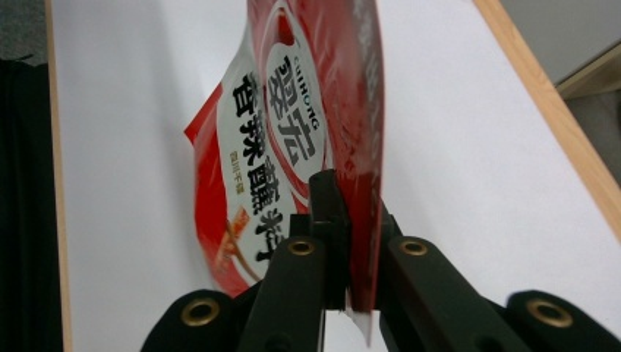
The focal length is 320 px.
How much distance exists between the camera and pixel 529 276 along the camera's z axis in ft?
0.966

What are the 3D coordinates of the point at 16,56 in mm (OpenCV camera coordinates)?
(-904, -367, 976)

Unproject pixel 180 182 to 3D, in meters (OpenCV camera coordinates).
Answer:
(-0.101, 0.005, 0.247)

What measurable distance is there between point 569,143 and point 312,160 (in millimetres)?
444

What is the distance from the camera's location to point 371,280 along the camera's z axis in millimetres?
75

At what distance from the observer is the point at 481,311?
53 millimetres

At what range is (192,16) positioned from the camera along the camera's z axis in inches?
12.39

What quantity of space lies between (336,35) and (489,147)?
0.323 meters

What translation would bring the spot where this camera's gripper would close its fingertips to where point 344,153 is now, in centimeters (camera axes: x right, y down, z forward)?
(0.1, -1.3, -2.4)

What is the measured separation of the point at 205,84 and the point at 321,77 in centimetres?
22.2

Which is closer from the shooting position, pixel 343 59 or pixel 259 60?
pixel 343 59

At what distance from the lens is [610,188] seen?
1.300 feet

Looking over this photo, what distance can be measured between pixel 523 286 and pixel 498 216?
67 mm

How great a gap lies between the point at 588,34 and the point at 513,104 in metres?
1.162

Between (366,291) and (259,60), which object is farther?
(259,60)

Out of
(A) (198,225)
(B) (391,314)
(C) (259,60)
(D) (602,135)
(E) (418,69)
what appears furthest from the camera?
(D) (602,135)

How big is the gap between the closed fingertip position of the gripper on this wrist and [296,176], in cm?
3.1

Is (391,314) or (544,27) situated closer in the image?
(391,314)

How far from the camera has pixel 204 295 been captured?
6.0 cm

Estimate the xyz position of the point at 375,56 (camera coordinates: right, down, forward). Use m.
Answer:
(0.014, -0.026, 0.070)

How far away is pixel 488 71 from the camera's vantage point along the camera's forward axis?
39.6 cm

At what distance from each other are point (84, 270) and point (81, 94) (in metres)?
0.141

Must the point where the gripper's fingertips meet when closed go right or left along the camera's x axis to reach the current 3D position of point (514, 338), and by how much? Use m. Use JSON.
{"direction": "right", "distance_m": 0.022}

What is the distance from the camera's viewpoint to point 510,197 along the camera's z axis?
326mm

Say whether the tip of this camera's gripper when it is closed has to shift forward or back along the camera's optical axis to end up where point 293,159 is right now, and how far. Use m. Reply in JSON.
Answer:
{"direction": "forward", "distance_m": 0.027}

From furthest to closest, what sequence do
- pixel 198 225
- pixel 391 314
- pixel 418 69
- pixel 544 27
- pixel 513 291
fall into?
1. pixel 544 27
2. pixel 418 69
3. pixel 513 291
4. pixel 198 225
5. pixel 391 314

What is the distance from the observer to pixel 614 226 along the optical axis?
1.219ft
